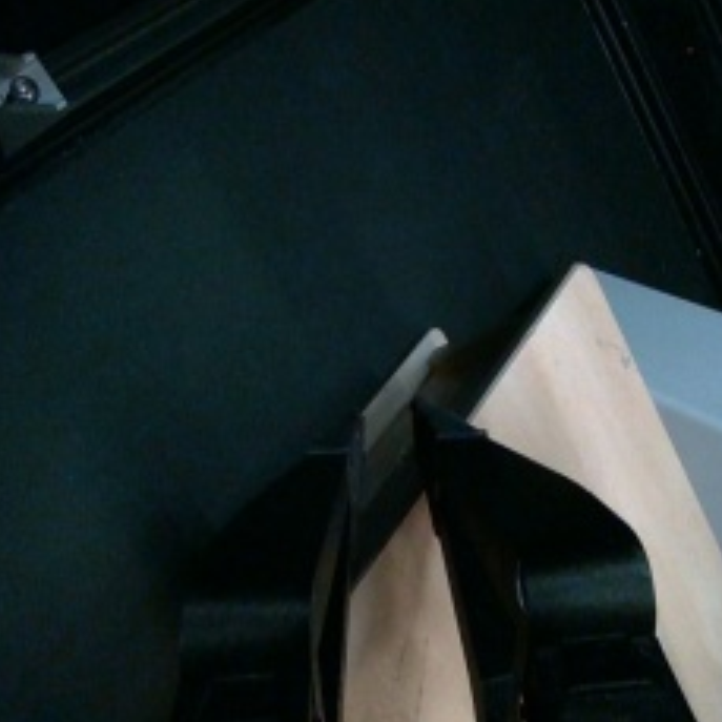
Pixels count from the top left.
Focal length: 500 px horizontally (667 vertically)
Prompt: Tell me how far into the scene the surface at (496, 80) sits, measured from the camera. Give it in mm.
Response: around 286 millimeters

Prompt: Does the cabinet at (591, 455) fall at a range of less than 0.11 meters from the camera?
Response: no

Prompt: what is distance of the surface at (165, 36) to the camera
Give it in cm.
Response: around 19.7 centimeters

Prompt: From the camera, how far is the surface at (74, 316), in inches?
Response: around 7.0 inches

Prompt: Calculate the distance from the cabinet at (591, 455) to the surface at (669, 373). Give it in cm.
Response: around 10.0 centimeters

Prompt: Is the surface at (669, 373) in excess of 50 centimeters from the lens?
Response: no

